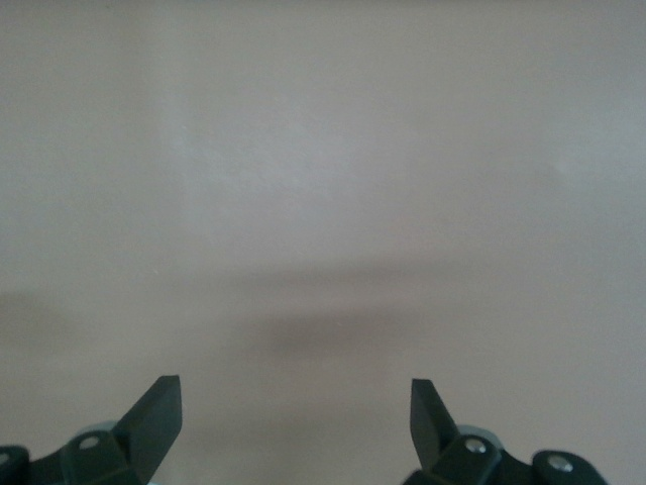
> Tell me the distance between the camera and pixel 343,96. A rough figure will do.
544 millimeters
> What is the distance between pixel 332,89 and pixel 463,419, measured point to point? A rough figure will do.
528 millimeters
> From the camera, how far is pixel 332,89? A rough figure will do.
543 millimeters
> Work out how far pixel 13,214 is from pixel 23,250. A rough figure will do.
50 millimeters
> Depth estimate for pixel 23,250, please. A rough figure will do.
536 millimeters
